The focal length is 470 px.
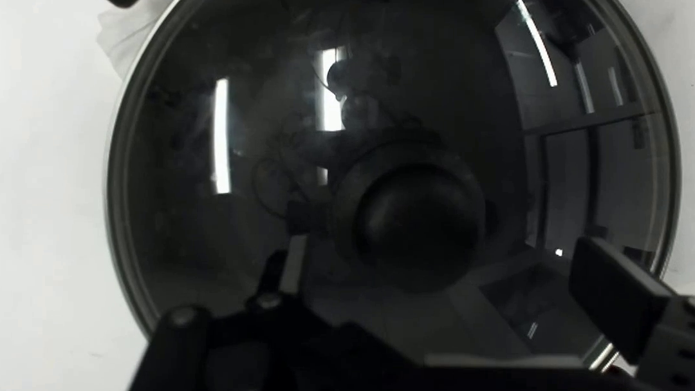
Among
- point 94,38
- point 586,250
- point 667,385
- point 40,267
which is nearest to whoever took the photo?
point 667,385

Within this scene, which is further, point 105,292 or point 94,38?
point 105,292

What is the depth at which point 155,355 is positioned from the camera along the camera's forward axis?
94mm

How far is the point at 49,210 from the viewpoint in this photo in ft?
1.004

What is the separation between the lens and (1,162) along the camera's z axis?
300 mm

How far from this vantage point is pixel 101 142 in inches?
11.88

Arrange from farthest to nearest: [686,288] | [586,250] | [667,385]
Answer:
1. [686,288]
2. [586,250]
3. [667,385]

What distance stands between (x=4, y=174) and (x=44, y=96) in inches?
2.21

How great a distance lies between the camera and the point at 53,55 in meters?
0.292

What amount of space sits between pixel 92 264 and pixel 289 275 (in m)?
0.240

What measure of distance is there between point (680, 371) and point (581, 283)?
6.8cm

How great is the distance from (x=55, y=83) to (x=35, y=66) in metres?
0.015

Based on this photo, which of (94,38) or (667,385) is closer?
(667,385)

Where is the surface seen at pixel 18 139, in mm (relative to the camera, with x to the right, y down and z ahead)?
(-205, -35, 298)

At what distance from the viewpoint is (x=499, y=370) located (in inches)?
3.75

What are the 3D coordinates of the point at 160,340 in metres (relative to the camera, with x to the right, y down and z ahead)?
(-0.039, 0.030, 0.099)

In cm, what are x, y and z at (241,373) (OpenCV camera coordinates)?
(-2.5, 4.2, 11.2)

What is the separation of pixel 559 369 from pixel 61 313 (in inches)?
12.80

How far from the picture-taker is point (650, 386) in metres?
0.081

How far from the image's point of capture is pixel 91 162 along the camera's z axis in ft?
0.994

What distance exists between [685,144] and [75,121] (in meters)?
0.400

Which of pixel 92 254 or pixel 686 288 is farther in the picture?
pixel 686 288

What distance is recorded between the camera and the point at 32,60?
0.292m
